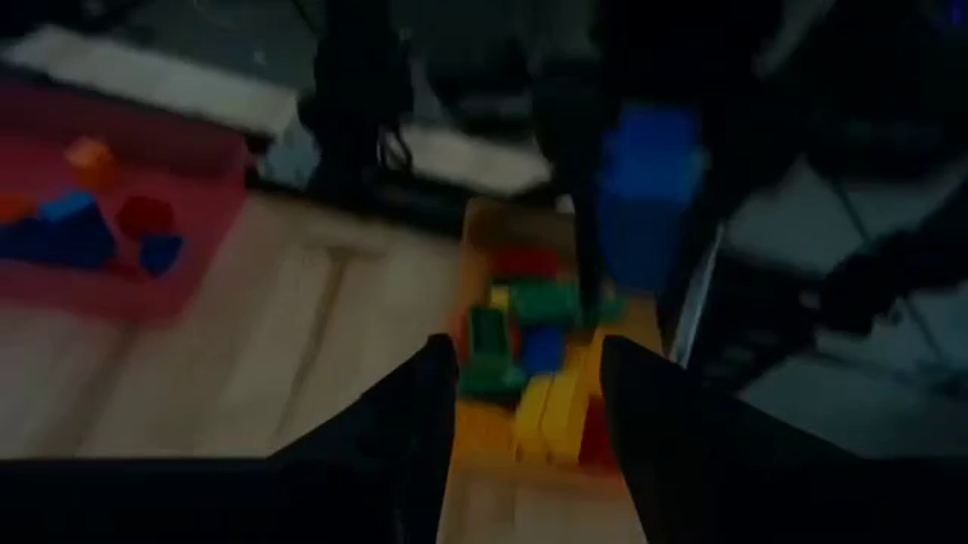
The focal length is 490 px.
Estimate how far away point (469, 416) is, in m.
0.383
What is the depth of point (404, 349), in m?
0.428
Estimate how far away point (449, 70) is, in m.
0.206
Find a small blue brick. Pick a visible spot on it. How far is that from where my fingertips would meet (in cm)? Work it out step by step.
Where the fingertips would meet: pixel (532, 362), depth ≈ 11.0 cm
Small blue brick: pixel (542, 352), depth ≈ 40.6 cm
Forward = object depth - fingertip depth = 40.6 - 11.0 = 29.6 cm
Right of the fingertips ≈ 3.5 cm
Down from the fingertips ≈ 4.4 cm
Straight-line distance = √(forward² + right² + down²) = √(29.6² + 3.5² + 4.4²) = 30.1 cm
